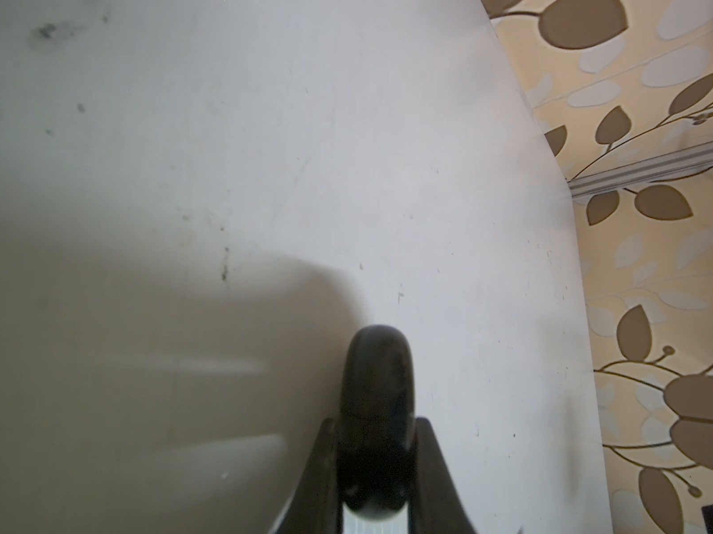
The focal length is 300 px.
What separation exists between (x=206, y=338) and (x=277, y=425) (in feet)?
0.107

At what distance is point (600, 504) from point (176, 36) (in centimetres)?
72.2

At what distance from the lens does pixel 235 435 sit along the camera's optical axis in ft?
0.270

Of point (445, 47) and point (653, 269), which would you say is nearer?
point (445, 47)

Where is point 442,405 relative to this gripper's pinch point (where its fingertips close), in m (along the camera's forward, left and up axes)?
(0.063, -0.041, -0.019)

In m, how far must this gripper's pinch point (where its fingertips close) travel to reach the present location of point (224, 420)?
0.044

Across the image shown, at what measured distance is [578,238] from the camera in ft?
2.273

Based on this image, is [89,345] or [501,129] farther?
[501,129]

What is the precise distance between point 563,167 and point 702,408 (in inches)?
19.86

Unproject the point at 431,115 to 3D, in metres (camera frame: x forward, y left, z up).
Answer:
(0.190, -0.049, 0.092)

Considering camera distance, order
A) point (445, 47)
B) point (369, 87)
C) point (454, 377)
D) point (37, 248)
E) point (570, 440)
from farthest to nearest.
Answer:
1. point (570, 440)
2. point (445, 47)
3. point (454, 377)
4. point (369, 87)
5. point (37, 248)

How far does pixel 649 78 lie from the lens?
0.415 metres

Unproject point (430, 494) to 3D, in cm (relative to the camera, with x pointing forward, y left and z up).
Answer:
(6.4, -1.6, -4.6)

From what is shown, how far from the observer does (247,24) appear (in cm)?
9.9

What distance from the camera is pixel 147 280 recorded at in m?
0.072

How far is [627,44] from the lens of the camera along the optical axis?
0.371 m

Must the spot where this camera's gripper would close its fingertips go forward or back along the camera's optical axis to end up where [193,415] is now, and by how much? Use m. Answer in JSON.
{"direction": "back", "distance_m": 0.018}

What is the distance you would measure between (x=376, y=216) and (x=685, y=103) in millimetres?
659

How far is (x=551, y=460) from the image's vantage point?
29.0 cm

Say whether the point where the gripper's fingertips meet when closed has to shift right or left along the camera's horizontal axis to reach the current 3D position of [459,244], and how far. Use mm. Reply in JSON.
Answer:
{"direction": "right", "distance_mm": 64}

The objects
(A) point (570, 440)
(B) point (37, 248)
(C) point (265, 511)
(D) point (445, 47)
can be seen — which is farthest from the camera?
(A) point (570, 440)

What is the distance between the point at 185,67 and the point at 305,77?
4.4cm

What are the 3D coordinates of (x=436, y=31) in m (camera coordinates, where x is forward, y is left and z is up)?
(0.215, -0.060, 0.162)

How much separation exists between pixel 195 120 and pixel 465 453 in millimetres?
194

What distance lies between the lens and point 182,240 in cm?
7.8

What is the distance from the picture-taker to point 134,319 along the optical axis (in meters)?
0.070

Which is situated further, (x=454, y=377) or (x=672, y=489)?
(x=672, y=489)
